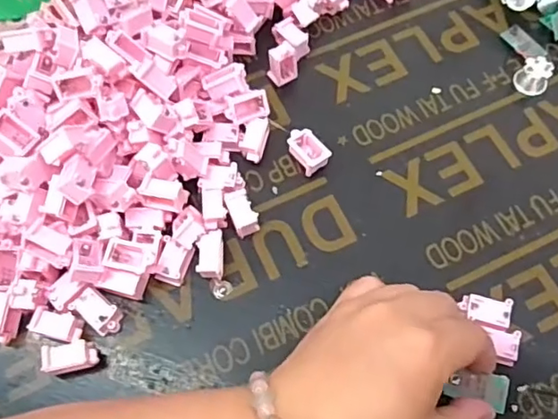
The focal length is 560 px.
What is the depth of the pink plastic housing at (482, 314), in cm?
32.9
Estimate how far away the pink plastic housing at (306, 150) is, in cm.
37.5
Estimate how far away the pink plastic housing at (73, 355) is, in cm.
32.2
